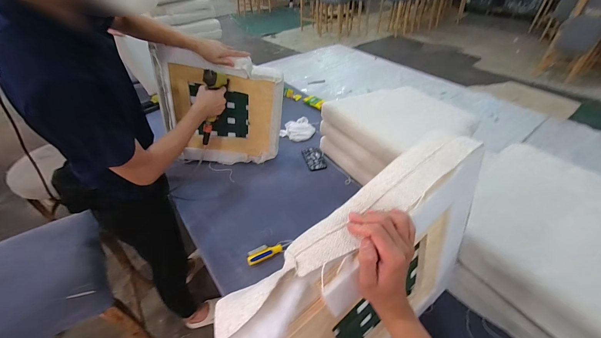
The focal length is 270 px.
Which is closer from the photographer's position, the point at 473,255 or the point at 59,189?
the point at 473,255

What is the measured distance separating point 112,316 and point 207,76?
89.7 cm

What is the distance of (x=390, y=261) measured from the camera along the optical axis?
1.092ft

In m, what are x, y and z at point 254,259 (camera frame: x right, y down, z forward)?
(-0.146, 0.286, 0.840)

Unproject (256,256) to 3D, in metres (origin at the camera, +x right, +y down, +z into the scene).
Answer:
(-0.141, 0.277, 0.844)

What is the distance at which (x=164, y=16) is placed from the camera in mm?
2104

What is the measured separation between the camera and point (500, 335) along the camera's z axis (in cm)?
69.3

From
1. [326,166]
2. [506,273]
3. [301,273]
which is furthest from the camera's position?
[326,166]

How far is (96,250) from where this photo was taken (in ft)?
3.01

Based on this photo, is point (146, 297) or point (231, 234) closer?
point (231, 234)

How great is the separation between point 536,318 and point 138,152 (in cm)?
100.9

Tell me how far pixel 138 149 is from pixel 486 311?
1025 millimetres

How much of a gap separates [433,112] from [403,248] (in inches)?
39.80

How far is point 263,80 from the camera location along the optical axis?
1.01 metres

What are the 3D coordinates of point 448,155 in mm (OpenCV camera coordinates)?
(236, -21, 425)

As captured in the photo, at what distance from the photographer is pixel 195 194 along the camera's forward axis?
1060 mm

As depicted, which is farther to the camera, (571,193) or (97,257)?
(97,257)

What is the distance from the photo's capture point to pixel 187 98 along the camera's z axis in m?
1.08

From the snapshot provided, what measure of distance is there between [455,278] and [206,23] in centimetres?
258.3

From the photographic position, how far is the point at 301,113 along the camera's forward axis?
5.457ft

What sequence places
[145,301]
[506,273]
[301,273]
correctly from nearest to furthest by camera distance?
[301,273], [506,273], [145,301]

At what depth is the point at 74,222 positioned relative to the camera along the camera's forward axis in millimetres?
1100

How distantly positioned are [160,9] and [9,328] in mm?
2150
